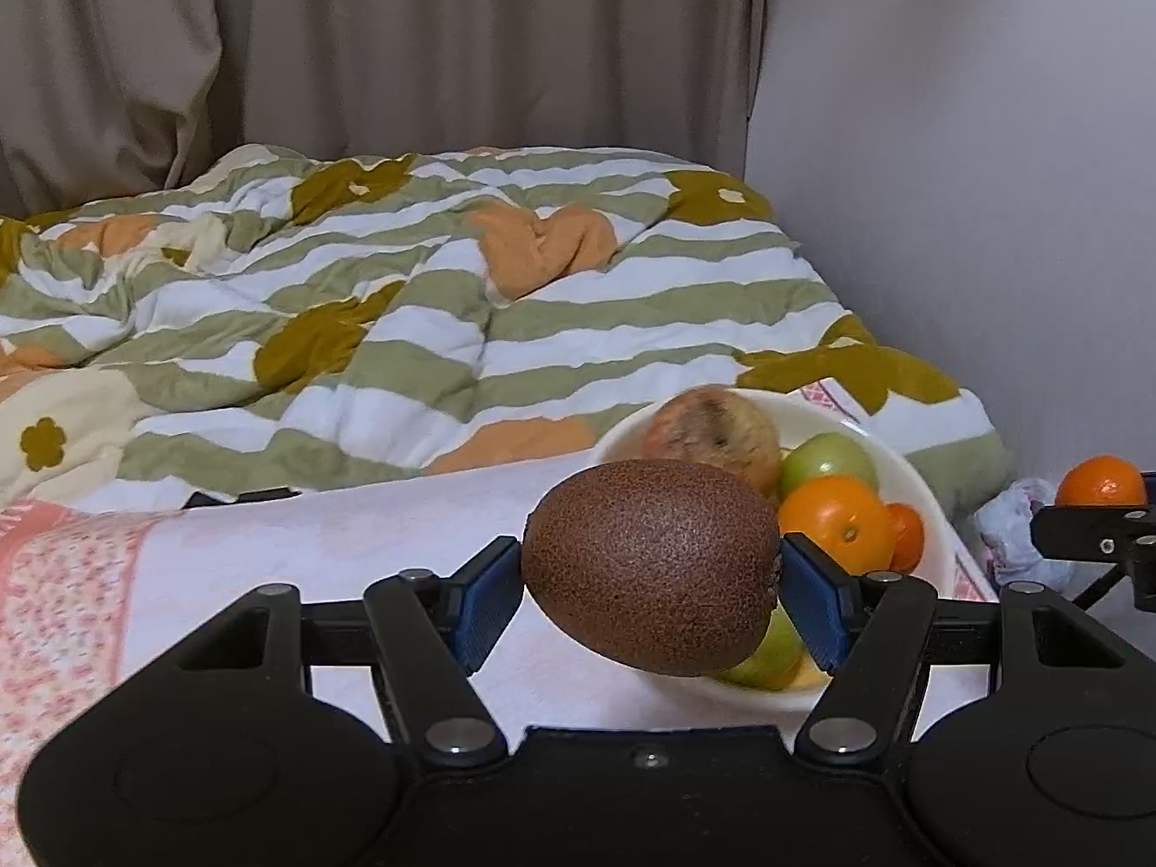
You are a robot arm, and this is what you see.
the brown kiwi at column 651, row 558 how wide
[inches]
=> My estimate is 2.3 in.
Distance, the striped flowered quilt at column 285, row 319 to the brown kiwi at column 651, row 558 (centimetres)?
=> Around 75.4 cm.
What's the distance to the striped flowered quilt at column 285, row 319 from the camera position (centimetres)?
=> Its depth is about 71.6 cm.
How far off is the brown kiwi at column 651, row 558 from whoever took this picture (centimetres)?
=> I'd say 13.5 cm.
